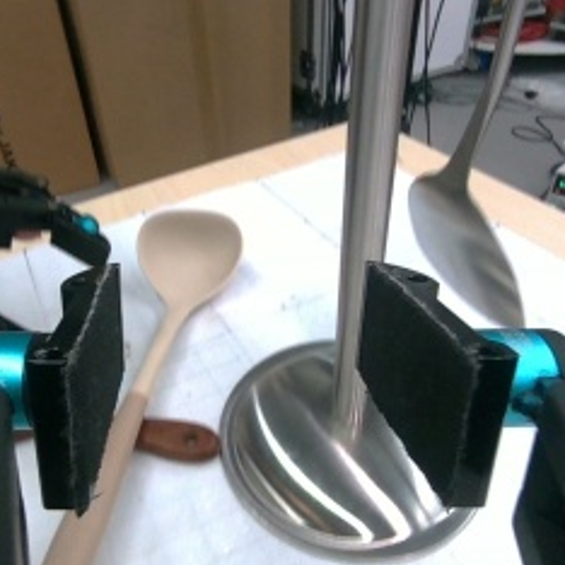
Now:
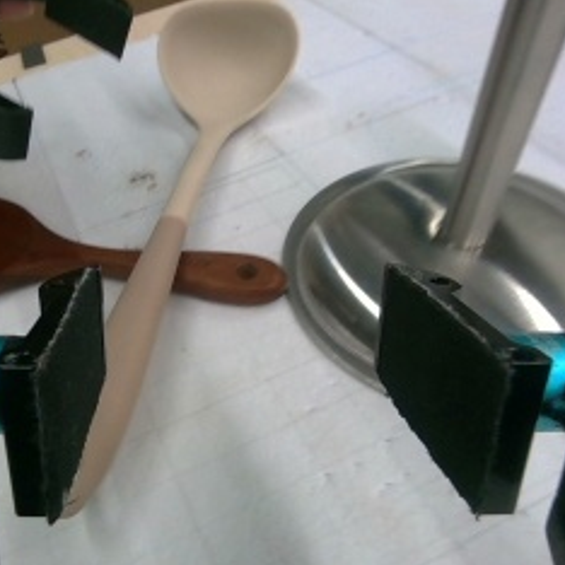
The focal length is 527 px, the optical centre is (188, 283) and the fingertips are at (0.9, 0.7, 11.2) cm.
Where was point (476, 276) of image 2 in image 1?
[360, 444]
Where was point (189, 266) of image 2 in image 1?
[148, 431]
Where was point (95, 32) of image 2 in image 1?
[83, 255]
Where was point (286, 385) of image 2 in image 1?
[213, 531]
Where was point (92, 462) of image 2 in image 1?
out of view
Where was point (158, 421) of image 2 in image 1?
[117, 559]
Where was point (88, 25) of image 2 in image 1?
[79, 251]
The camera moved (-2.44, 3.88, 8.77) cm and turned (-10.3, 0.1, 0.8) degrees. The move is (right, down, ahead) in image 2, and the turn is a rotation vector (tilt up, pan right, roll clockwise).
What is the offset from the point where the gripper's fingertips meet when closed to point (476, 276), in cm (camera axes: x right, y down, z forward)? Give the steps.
In image 1: (360, 444)
Lens distortion: small
With the camera's turn undone = (360, 444) rotated by (10.3, -0.1, -0.8) degrees = (354, 342)
Shift in x = 354 − 476 = -122 px
Pixels from centre = 354 − 188 = 166 px
Depth = (focal length × move right − pixels from centre × move ahead) ÷ shift = (527 × (-2.44) − 166 × 8.77) ÷ (-122) = (-1285.88 − 1455.82) ÷ (-122) = -2741.7 ÷ (-122) = 22.5 cm
Right of the camera = (x − centre x) × depth ÷ focal length = (476 − 188) × 22.5 ÷ 527 = 12.3 cm
Down from the camera = (y − centre y) × depth ÷ focal length = (276 − 283) × 22.5 ÷ 527 = -0.3 cm
Offset = (right, down, depth) − fingertips = (12.3, -0.3, 22.5) − (0.9, 0.7, 11.2) = (11.4, -1.0, 11.3) cm
If I closed now, would that point be between the fingertips? no
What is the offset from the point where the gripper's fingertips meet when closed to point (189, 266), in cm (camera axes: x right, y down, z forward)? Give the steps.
In image 1: (148, 431)
Lens distortion: small
With the camera's turn undone = (148, 431) rotated by (10.3, -0.1, -0.8) degrees = (150, 333)
Shift in y = 333 − 266 = 67 px
Pixels from centre = 333 − 283 = 50 px
Depth = (focal length × move down − pixels from centre × move ahead) ÷ shift = (527 × 3.88 − 50 × 8.77) ÷ 67 = (2044.76 − 438.5) ÷ 67 = 1606.26 ÷ 67 = 24.0 cm
Right of the camera = (x − centre x) × depth ÷ focal length = (189 − 188) × 24.0 ÷ 527 = 0.0 cm
Down from the camera = (y − centre y) × depth ÷ focal length = (266 − 283) × 24.0 ÷ 527 = -0.8 cm
Offset = (right, down, depth) − fingertips = (0.0, -0.8, 24.0) − (0.9, 0.7, 11.2) = (-0.9, -1.5, 12.8) cm
If I closed now, would that point be between the fingertips? no
